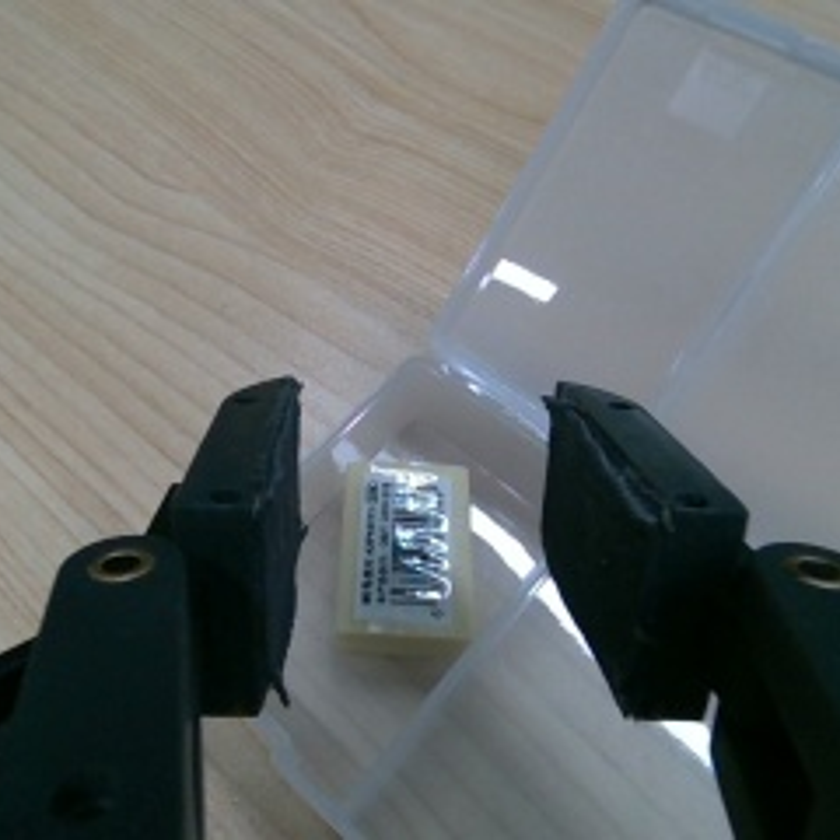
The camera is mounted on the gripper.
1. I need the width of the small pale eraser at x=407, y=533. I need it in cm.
2.3
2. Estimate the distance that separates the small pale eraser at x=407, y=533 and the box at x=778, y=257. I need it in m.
0.076
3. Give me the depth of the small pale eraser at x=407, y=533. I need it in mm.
135
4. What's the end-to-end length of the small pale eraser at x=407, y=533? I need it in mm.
34
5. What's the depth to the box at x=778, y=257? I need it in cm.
12.2
